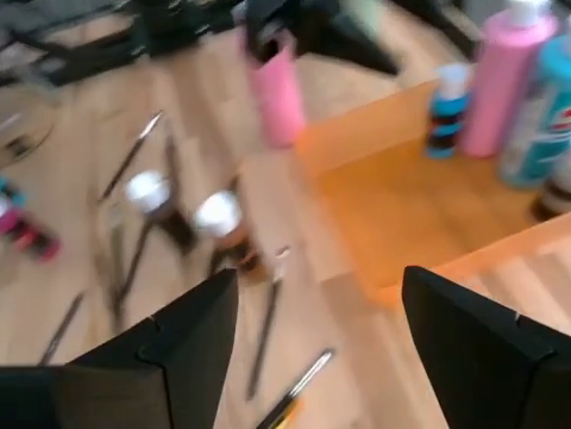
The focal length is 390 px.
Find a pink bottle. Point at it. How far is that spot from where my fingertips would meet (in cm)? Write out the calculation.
Where the fingertips would meet: at (327, 280), depth: about 10.9 cm
Pink bottle: at (274, 84), depth: about 39.0 cm
Forward = object depth - fingertip depth = 39.0 - 10.9 = 28.1 cm
Right of the fingertips: about -2.7 cm
Down from the fingertips: about -15.1 cm
Distance = sqrt(forward^2 + right^2 + down^2) = sqrt(28.1^2 + (-2.7)^2 + (-15.1)^2) = 32.0 cm
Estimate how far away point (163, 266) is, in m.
0.401
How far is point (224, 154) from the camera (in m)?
0.474
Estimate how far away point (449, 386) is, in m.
0.082
